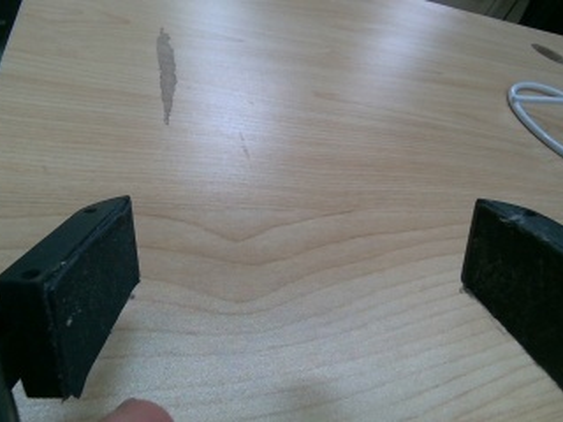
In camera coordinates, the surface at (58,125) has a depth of 5.9in.
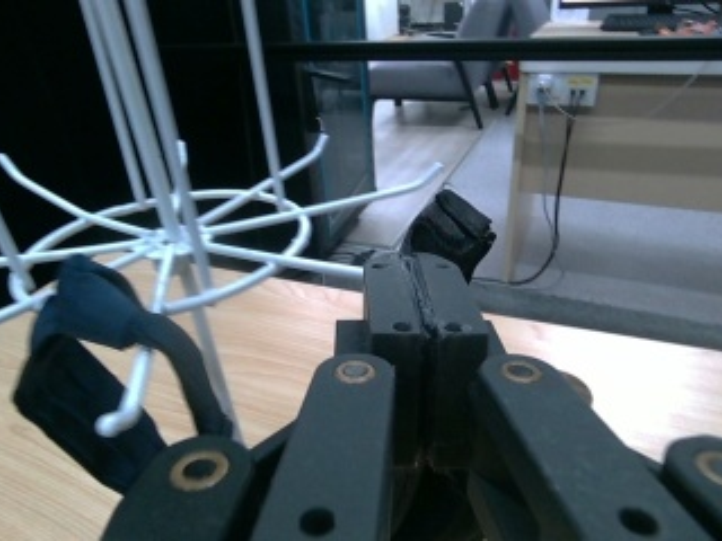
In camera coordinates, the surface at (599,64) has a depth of 46.3in.
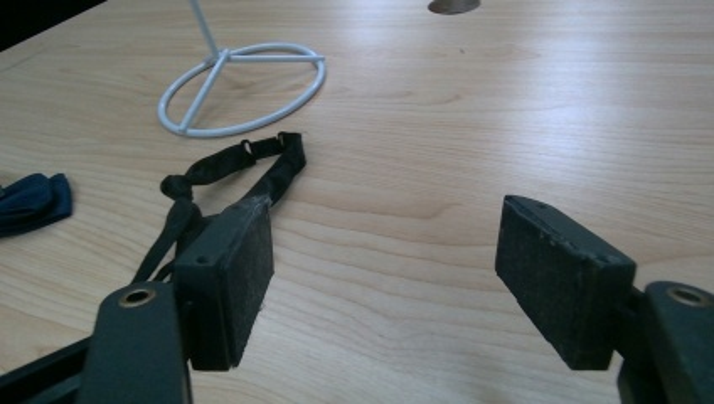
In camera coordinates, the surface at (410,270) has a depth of 6.3in.
